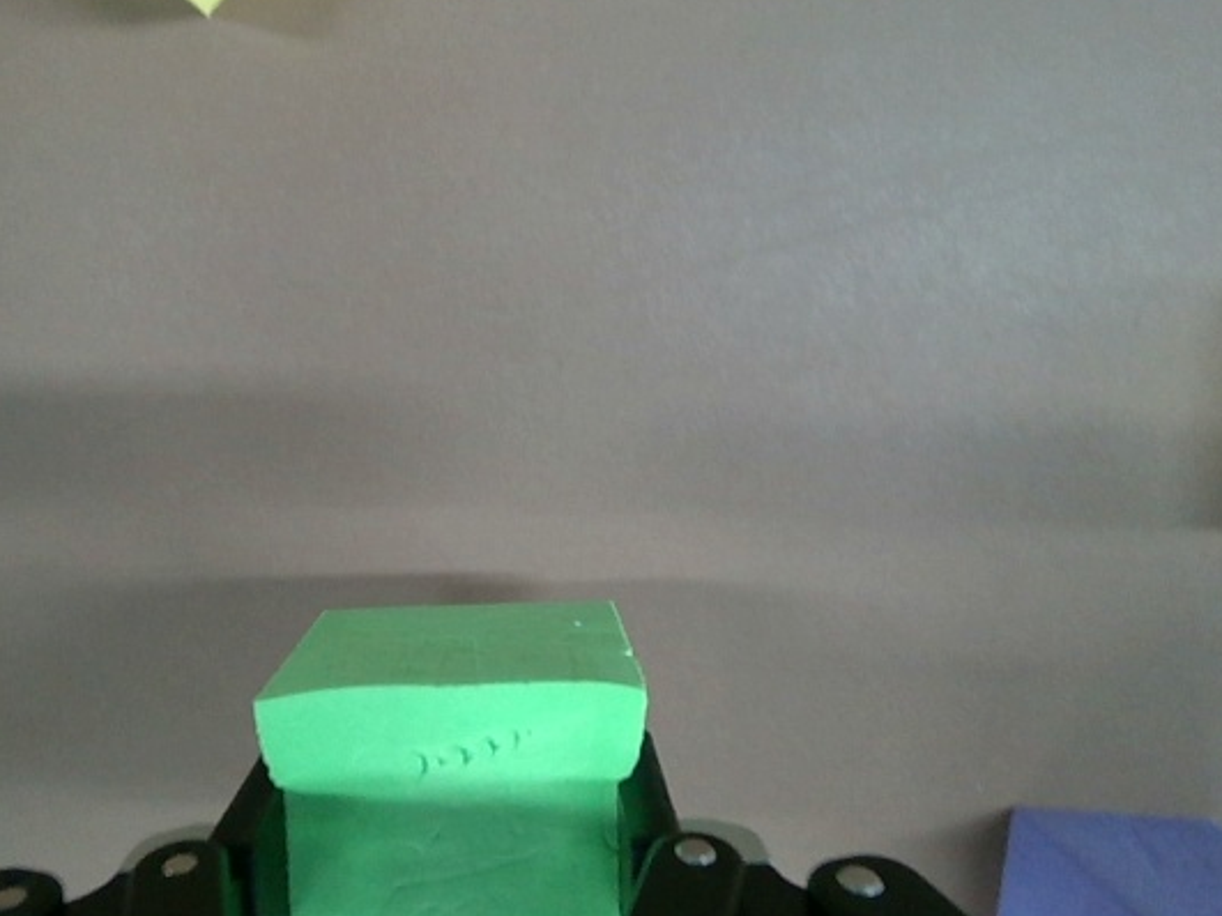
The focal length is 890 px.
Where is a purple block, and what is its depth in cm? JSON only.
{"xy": [1119, 905], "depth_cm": 21.6}
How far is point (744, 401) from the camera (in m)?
0.238
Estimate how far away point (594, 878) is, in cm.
13.6
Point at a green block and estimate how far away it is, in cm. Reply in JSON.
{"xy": [449, 744], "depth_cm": 13.4}
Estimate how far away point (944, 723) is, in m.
0.251
